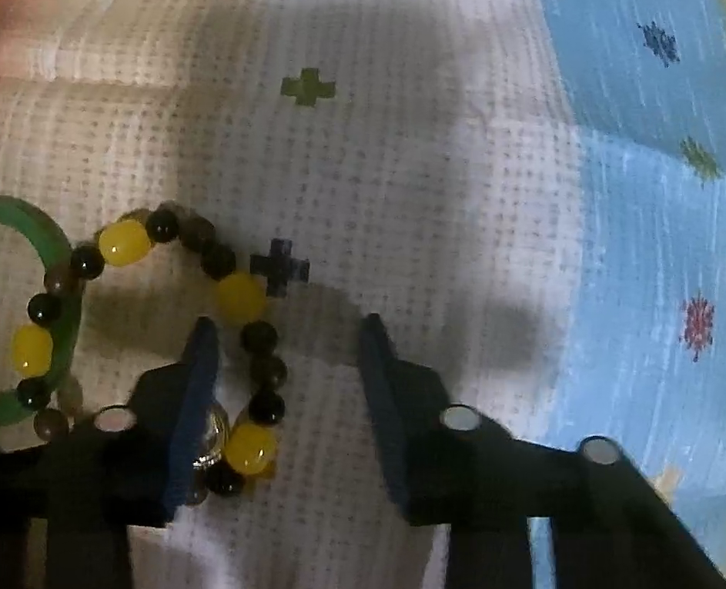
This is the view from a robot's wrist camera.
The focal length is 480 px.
The camera sees pixel (x=382, y=168) at a depth of 13 cm.
The camera is separated from pixel (x=416, y=187) by 13 cm.
Taking depth into account, pixel (x=382, y=168) and pixel (x=240, y=133) are 4 cm apart.
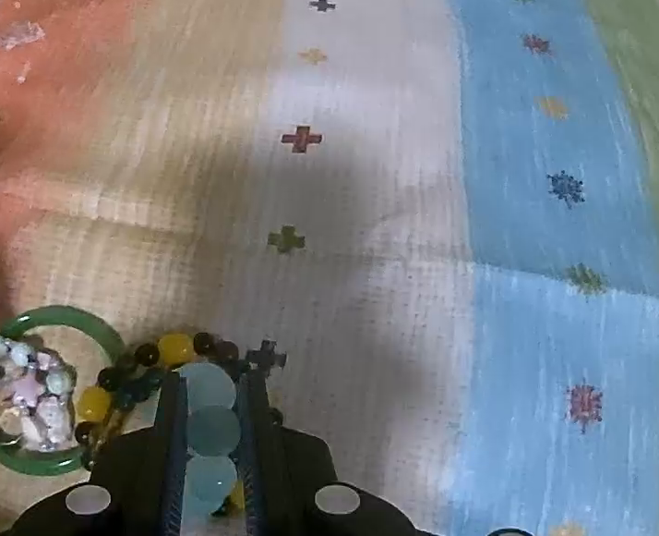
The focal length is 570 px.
The camera sees pixel (x=473, y=20) at a depth of 34 cm.
The camera is separated from pixel (x=629, y=372) by 24 cm.
Taking depth into account, pixel (x=293, y=146) and pixel (x=8, y=420) are 18 cm apart.
